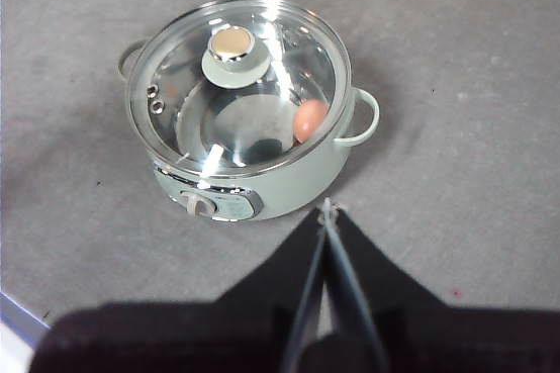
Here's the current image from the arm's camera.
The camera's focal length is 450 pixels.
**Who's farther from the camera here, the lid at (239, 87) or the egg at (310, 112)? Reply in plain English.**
Depth comparison of the lid at (239, 87) and the egg at (310, 112): the farther is the egg.

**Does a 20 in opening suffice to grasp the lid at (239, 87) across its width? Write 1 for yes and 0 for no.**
1

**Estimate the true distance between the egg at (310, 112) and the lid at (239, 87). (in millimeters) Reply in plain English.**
Straight-line distance, the egg at (310, 112) to the lid at (239, 87): 107 mm.

